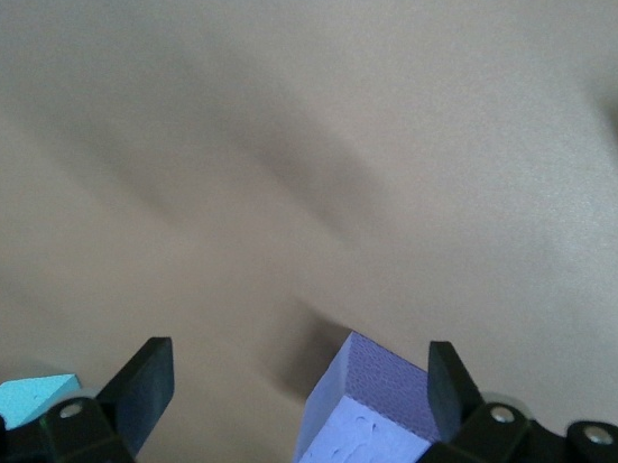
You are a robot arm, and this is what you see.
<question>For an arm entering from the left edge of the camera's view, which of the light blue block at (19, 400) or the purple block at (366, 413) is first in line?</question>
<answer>the light blue block</answer>
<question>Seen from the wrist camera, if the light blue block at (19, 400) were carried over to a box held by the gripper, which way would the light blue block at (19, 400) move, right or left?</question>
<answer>right</answer>
